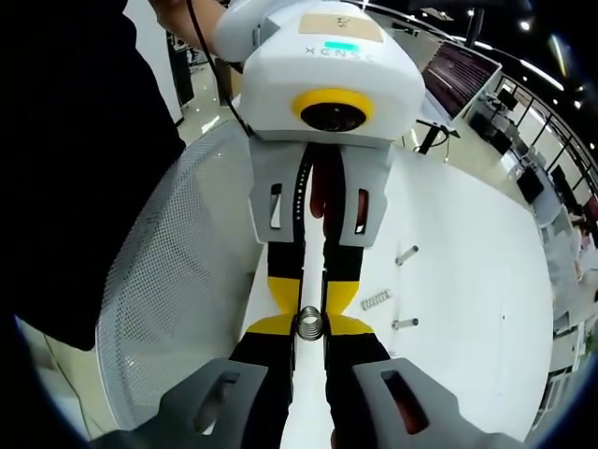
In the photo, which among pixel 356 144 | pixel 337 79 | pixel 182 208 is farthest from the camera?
pixel 182 208

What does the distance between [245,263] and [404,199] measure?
0.358m

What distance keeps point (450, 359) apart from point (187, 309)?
0.457m

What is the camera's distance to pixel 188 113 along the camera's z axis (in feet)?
6.441

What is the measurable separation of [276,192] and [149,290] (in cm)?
21.2

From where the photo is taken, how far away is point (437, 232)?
365 millimetres

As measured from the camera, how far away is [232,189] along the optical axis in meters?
0.285

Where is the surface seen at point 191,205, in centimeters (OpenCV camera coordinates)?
(-15.4, -3.1, 23.1)

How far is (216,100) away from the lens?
215.9cm

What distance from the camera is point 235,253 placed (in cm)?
32.4

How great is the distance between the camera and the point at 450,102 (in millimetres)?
328

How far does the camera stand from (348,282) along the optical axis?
11.8 cm

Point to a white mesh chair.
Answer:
(177, 280)

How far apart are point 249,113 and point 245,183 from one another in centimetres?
25.2

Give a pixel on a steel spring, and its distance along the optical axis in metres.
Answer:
(310, 325), 0.111 metres

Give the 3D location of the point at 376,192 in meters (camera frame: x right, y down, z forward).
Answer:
(0.040, -0.021, 0.108)

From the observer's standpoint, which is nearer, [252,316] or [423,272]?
[252,316]

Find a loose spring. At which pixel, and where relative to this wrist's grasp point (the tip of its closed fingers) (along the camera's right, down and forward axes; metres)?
(376, 301), offset (0.105, 0.053, 0.159)

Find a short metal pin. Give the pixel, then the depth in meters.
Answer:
[406, 254], 0.290 meters

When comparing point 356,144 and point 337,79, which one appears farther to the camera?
point 356,144

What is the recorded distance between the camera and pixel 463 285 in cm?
30.6
